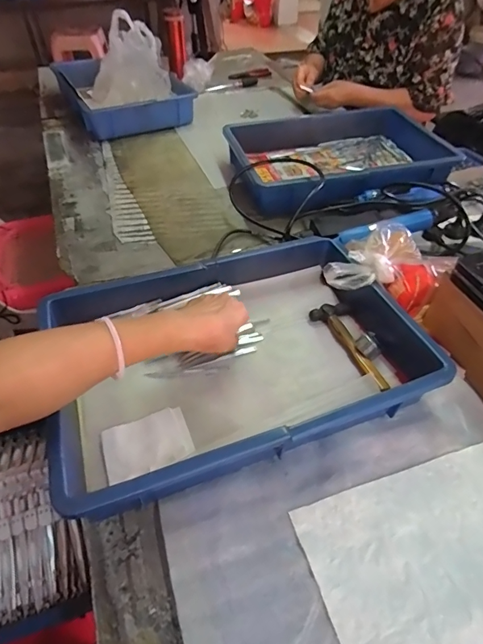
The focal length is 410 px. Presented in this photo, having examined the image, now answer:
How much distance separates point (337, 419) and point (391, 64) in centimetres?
106.6

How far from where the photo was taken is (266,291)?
624 mm

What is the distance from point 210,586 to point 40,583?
244mm

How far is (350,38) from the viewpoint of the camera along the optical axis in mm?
1138

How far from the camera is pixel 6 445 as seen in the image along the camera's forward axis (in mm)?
591

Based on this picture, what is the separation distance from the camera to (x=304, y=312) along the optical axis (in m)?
0.61

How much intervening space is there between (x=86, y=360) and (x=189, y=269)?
243 mm

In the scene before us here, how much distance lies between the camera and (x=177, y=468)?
0.37 meters

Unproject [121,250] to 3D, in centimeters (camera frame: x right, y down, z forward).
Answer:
(-21.3, -12.7, 72.0)

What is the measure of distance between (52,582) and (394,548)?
1.276 feet

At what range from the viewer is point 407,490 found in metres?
0.43

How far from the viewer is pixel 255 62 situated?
1.52m

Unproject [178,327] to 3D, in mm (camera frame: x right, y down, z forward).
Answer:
(-64, 6, 418)

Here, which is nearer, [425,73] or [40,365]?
[40,365]

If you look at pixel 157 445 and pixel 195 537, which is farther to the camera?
pixel 157 445

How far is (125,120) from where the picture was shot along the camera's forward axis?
1.02 metres

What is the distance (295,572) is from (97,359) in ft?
0.88

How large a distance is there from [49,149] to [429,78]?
3.253 feet

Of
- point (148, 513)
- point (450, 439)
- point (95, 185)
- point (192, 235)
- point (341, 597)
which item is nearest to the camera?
point (341, 597)

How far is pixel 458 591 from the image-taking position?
1.199 ft

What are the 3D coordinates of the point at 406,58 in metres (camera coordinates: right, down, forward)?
(0.428, -0.685, 1.058)

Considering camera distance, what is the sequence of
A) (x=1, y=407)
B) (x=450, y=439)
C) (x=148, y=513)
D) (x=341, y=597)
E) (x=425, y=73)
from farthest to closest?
(x=425, y=73), (x=450, y=439), (x=148, y=513), (x=341, y=597), (x=1, y=407)

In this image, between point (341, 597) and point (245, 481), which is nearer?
point (341, 597)
